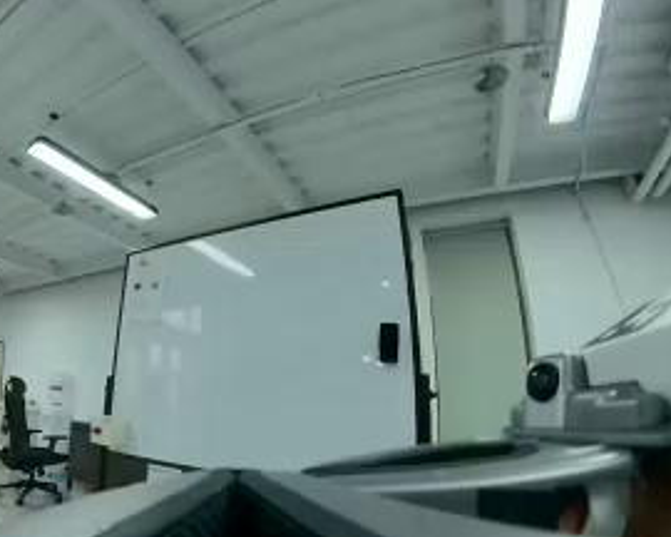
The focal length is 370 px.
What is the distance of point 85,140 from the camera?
82.96 inches

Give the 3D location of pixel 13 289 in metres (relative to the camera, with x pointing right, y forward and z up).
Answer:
(-4.456, 4.026, -0.228)

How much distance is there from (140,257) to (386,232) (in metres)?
0.929

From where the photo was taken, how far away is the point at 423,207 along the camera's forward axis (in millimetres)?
3108

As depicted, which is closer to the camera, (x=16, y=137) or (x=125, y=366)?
(x=125, y=366)

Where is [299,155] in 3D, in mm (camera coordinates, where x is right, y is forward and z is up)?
(-234, 2602, 796)

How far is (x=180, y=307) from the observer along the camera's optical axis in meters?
1.181

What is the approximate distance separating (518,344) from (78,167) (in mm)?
3201

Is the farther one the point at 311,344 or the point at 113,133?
the point at 113,133

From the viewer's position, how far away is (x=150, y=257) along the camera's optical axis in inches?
51.42

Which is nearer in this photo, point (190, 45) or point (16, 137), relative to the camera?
point (190, 45)

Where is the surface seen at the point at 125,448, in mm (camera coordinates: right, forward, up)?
(-694, 1055, -621)

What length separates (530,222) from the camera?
2.890m

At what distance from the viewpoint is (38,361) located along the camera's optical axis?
11.841ft

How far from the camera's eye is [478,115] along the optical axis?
2.347 meters

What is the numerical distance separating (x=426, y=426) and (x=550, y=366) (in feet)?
2.642

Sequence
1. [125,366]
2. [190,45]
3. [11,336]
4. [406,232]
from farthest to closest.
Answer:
1. [11,336]
2. [190,45]
3. [125,366]
4. [406,232]

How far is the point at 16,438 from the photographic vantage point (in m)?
2.023

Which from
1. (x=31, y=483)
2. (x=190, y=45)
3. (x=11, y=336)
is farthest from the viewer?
(x=11, y=336)

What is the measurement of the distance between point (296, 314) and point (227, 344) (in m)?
0.240

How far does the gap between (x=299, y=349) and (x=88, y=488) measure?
331.9 cm

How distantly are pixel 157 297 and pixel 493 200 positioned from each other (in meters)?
2.667

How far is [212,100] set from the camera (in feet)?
6.152
